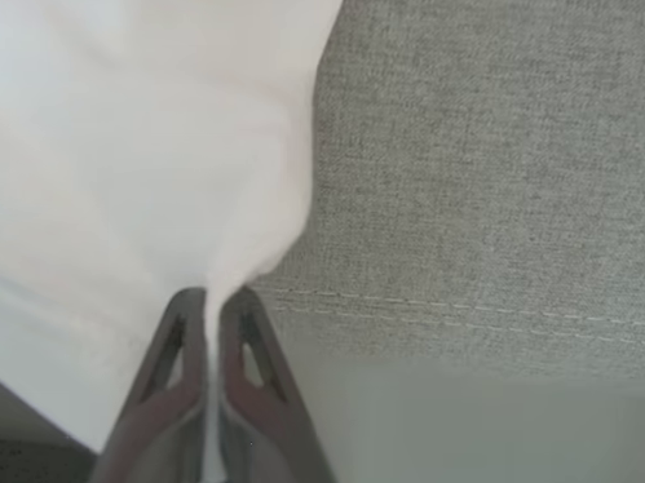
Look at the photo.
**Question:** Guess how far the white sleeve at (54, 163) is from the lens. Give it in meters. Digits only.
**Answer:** 0.131

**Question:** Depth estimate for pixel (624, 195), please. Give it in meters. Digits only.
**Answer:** 0.175

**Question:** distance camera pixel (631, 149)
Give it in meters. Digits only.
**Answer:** 0.172

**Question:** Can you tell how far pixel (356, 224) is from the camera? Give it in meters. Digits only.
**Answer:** 0.167

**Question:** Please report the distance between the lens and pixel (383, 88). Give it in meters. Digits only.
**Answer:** 0.161

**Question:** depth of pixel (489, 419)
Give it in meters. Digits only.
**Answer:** 0.203

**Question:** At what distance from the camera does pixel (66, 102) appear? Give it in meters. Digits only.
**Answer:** 0.131

